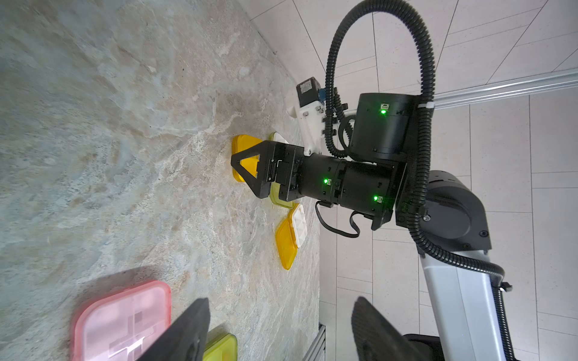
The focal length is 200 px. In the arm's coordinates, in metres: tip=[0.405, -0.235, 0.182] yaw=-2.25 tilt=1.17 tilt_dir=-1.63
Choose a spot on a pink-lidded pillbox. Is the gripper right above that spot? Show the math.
Pink-lidded pillbox: at (119, 324)
Spot straight below the gripper: (108, 263)
Gap right in the picture ~ 0.010 m
Gap up in the picture ~ -0.049 m
Picture right, in the arm's axes = (cos(yaw), sin(yaw)) = (cos(-2.25), sin(-2.25)) = (-0.628, -0.778)
Picture up, in the arm's axes = (-sin(yaw), cos(yaw)) = (0.778, -0.628)
Move = gap right * picture right + gap up * picture up = 0.010 * (-0.628, -0.778) + (-0.049) * (0.778, -0.628) = (-0.044, 0.023) m
Target = tip + move = (0.405, -0.235) + (-0.044, 0.023) = (0.361, -0.212) m
Distance to move = sqrt((-0.044)**2 + 0.023**2) = 0.050 m
Lined up (within 0.02 m)? 0.050 >= 0.02, so no
